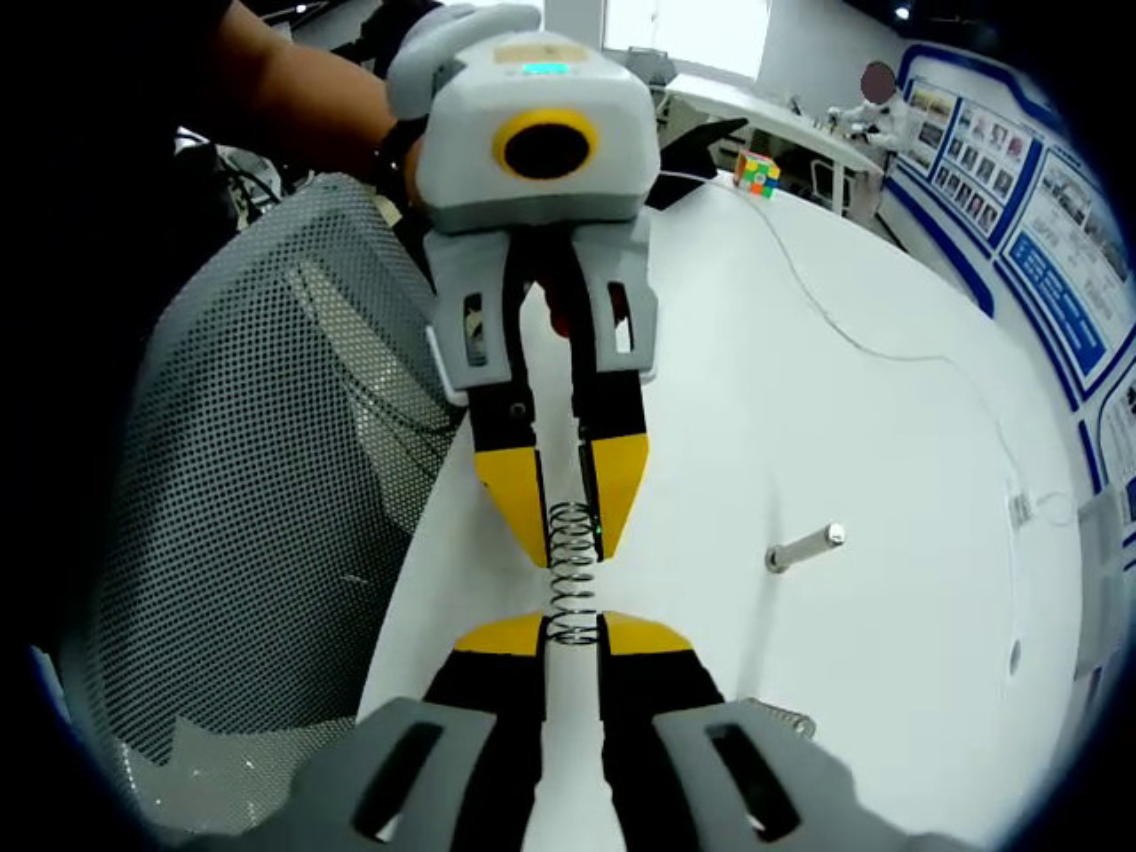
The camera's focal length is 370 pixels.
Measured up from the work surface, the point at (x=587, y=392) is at 9.4cm.
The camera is 19.6cm above the work surface.
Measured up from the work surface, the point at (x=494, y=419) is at 9.0cm.
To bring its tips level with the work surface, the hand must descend 5.6cm.
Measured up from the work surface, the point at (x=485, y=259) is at 12.4cm.
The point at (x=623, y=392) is 9.3cm above the work surface.
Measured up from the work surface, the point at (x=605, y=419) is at 8.9cm.
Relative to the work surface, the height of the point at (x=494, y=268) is 12.2cm.
